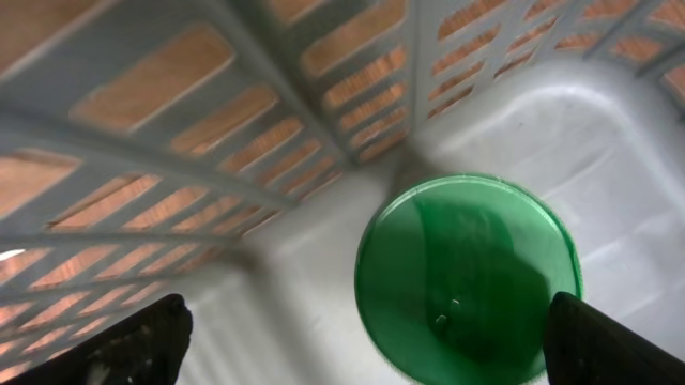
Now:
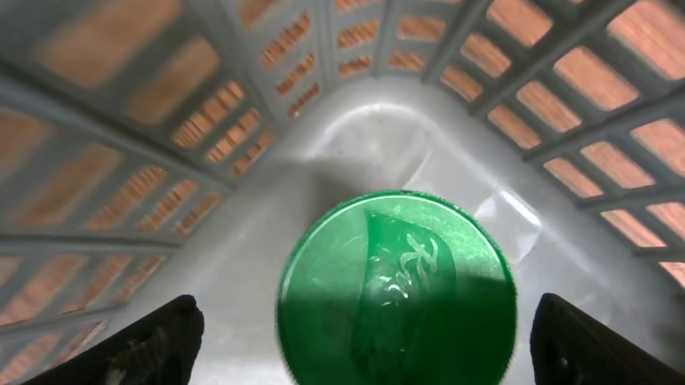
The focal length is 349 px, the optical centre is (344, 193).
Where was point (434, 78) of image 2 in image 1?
[652, 75]
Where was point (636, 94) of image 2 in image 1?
out of view
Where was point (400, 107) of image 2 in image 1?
[597, 96]
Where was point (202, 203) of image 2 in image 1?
[395, 135]
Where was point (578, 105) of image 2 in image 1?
out of view
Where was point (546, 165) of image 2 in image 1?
out of view
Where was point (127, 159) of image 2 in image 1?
[400, 73]
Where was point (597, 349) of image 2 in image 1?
on the gripper
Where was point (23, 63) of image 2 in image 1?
on the gripper
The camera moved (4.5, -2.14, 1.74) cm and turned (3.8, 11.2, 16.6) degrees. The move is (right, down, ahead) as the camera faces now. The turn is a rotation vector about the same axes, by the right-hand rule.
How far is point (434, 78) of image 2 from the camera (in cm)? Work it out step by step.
Same point in image 1: (652, 75)
Lens distortion: small
Without the rotation = (652, 75) rotated by (-3.8, -11.2, -16.6) degrees = (508, 51)
Shift in x = 508 - 434 = 74 px
Pixels from centre = 508 - 344 = 164 px
Depth = (focal length * move right - pixels from centre * move ahead) / shift = (349 * 4.5 - 164 * 1.74) / 74 = (1570.5 - 285.36) / 74 = 1285.14 / 74 = 17.4 cm
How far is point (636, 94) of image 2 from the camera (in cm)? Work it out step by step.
Same point in image 1: out of view, so can't triangulate
Depth by eye ≈ 10.8 cm
